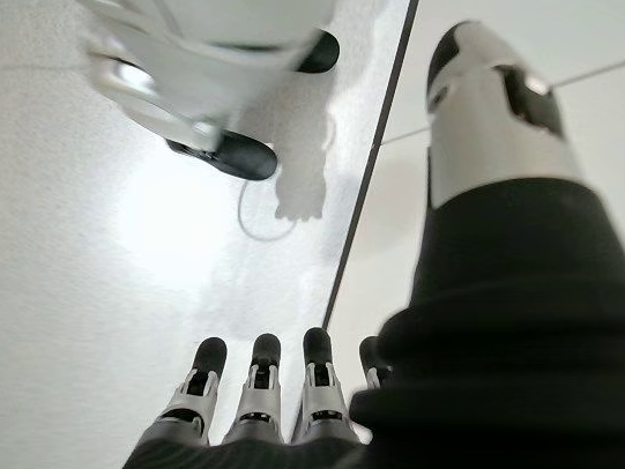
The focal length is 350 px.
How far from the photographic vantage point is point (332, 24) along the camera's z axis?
581 mm

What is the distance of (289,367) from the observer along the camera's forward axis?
0.64 metres

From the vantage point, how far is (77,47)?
500mm

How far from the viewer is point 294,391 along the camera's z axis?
651 millimetres

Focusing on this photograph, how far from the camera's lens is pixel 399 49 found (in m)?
0.60

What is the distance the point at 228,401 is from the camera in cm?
62.6

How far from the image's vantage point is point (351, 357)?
1.540 feet

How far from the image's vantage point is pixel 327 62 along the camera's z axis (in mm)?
571

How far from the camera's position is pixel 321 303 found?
25.11 inches
